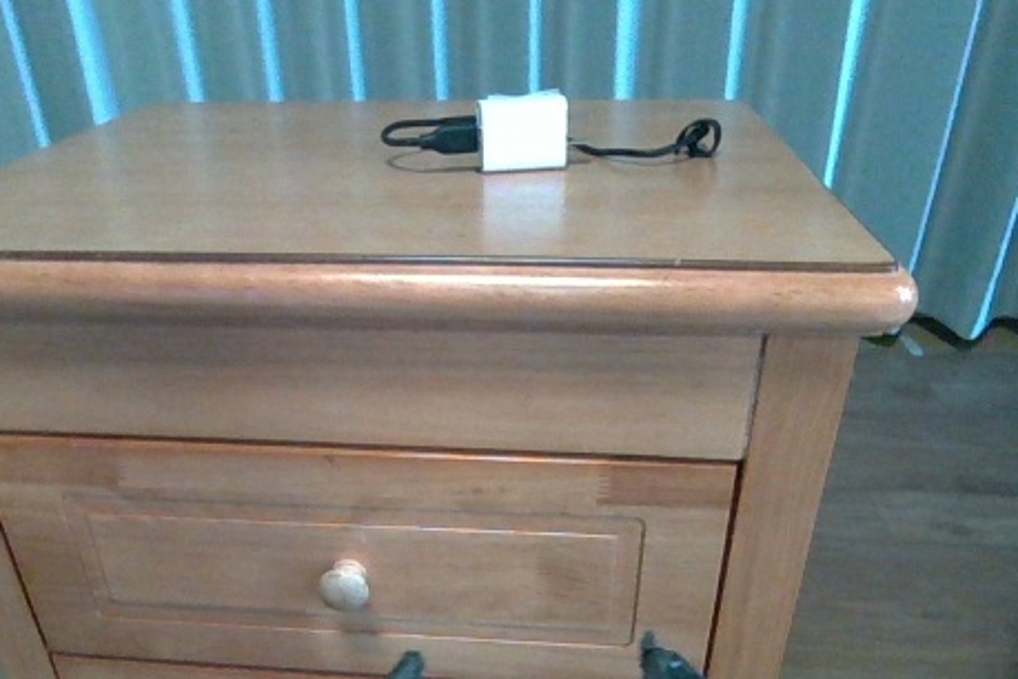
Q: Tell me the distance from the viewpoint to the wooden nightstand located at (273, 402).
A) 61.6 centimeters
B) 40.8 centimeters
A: B
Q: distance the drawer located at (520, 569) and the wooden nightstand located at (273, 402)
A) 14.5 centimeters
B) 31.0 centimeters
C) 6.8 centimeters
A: A
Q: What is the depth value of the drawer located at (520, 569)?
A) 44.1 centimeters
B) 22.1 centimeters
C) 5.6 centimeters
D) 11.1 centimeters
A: A
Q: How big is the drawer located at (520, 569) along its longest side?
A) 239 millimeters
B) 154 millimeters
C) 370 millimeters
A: C
